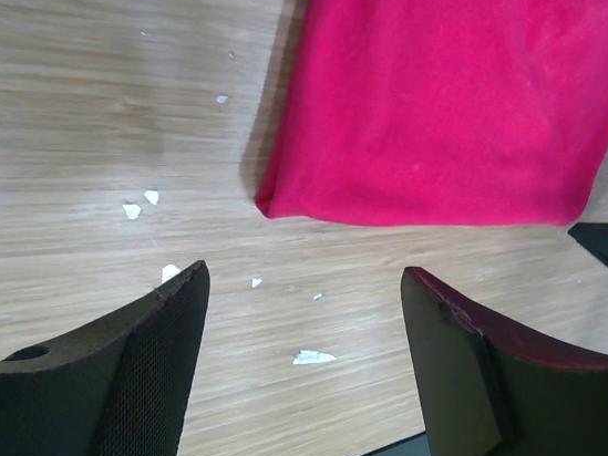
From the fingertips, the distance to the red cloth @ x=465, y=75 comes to 14.2 cm.
